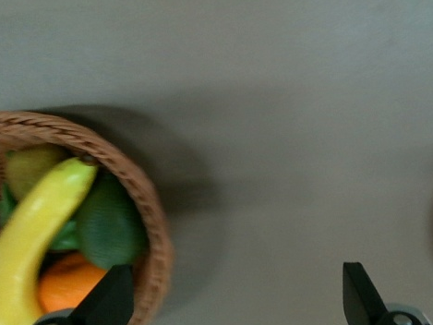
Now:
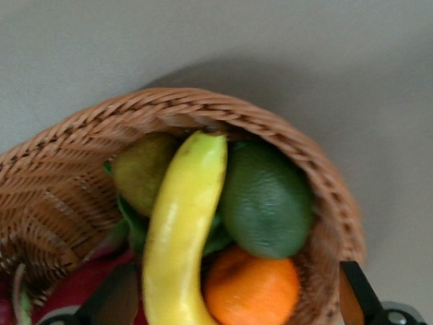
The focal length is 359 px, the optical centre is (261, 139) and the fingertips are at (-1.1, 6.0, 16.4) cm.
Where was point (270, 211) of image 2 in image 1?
[107, 232]
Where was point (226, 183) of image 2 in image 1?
[86, 200]
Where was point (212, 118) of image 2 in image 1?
[89, 152]
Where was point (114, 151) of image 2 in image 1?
[18, 146]
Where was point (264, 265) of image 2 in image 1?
[92, 271]
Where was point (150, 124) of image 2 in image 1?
[51, 138]
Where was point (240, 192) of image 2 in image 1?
[92, 210]
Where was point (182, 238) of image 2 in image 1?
[33, 229]
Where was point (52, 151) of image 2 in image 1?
out of view
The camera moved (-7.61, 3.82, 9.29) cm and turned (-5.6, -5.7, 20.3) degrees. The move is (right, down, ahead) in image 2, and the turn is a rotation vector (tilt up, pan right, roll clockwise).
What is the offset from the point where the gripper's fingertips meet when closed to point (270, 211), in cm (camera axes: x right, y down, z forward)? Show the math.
Match in image 1: (107, 232)
Lens distortion: small
Corrected for the turn = (107, 232) rotated by (5.6, 5.7, -20.3) degrees = (183, 232)
Shift in x = 183 - 270 = -87 px
Pixels from centre = 183 - 261 = -78 px
Depth = (focal length * move right - pixels from centre * move ahead) / shift = (359 * (-7.61) - (-78) * 9.29) / (-87) = (-2731.99 - (-724.62)) / (-87) = -2007.37 / (-87) = 23.1 cm
Right of the camera = (x - centre x) * depth / focal length = (270 - 261) * 23.1 / 359 = 0.6 cm
Down from the camera = (y - centre y) * depth / focal length = (211 - 139) * 23.1 / 359 = 4.6 cm
From the fingertips = (right, down, depth) - fingertips = (0.6, 4.6, 23.1) - (-1.1, 6.0, 16.4) = (1.7, -1.4, 6.7) cm
Between the fingers? no
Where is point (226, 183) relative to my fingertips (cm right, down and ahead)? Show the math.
Match in image 1: (86, 200)
Lens distortion: small
Corrected for the turn = (86, 200) rotated by (5.6, 5.7, -20.3) degrees = (154, 211)
Shift in x = 154 - 226 = -72 px
Pixels from centre = 154 - 261 = -107 px
Depth = (focal length * move right - pixels from centre * move ahead) / shift = (359 * (-7.61) - (-107) * 9.29) / (-72) = (-2731.99 - (-994.03)) / (-72) = -1737.96 / (-72) = 24.1 cm
Right of the camera = (x - centre x) * depth / focal length = (226 - 261) * 24.1 / 359 = -2.3 cm
Down from the camera = (y - centre y) * depth / focal length = (183 - 139) * 24.1 / 359 = 3.0 cm
From the fingertips = (right, down, depth) - fingertips = (-2.3, 3.0, 24.1) - (-1.1, 6.0, 16.4) = (-1.2, -3.0, 7.7) cm
Between the fingers? no
